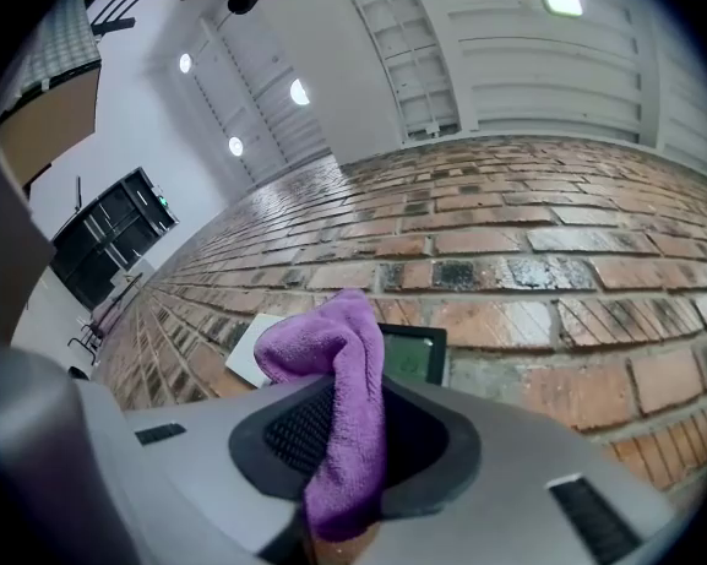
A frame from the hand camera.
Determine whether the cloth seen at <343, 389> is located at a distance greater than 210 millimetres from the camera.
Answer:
nope
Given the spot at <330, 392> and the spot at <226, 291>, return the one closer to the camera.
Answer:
the spot at <330, 392>
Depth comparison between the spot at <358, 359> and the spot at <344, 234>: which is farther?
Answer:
the spot at <344, 234>
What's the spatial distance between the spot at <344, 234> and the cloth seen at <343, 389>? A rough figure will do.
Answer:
274 millimetres
